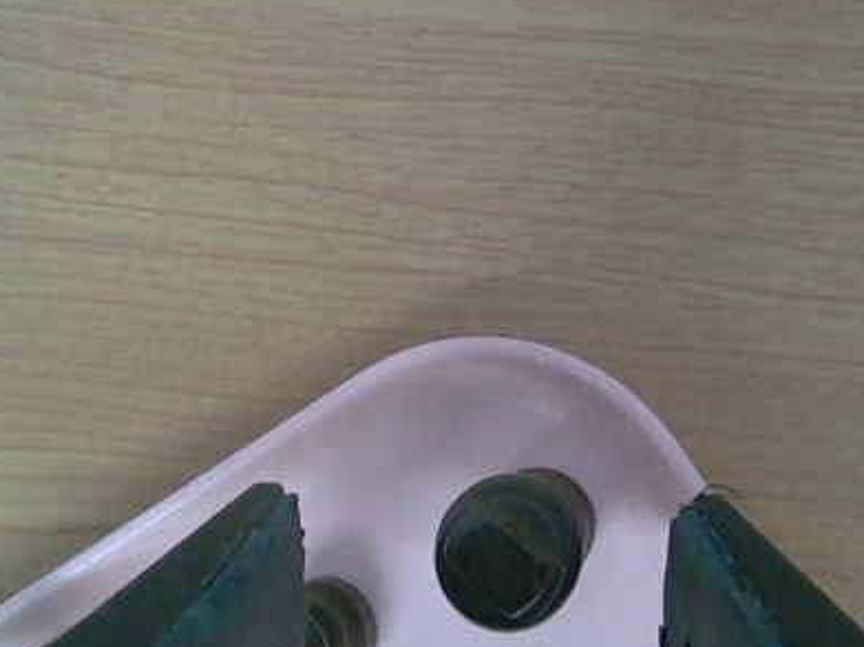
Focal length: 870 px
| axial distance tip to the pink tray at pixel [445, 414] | 4.3 cm. |
